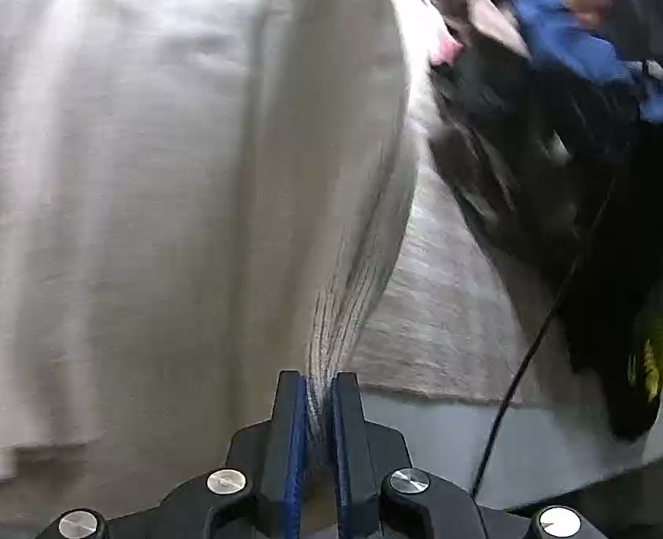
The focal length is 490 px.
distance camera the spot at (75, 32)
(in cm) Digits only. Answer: 20.4
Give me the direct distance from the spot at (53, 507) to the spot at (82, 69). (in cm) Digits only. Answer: 19.7
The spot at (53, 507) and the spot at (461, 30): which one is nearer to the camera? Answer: spot at (53, 507)
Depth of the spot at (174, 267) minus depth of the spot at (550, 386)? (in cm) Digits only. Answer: -14.3
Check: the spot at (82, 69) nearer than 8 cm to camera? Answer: no
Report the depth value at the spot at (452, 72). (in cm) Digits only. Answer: 37.3
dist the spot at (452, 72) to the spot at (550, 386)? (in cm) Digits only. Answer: 26.6
